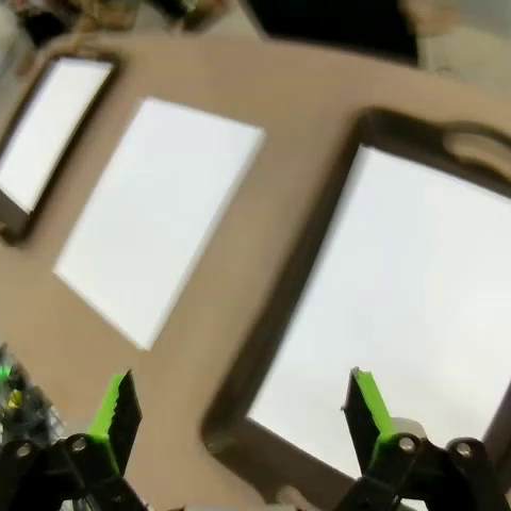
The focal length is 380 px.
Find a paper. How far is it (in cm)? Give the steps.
Location: (168, 183)
Endpoints: (99, 312), (206, 113)
Span in pixels = sqrt((206 - 99)**2 + (312 - 113)**2) = 226 px
Actual span ~ 29.6 cm
Depth = focal length * actual span / span in pixels = 380 * 29.6 / 226 = 49.8 cm
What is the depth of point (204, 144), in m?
0.464
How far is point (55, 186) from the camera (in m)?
0.580
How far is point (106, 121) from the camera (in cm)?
55.9
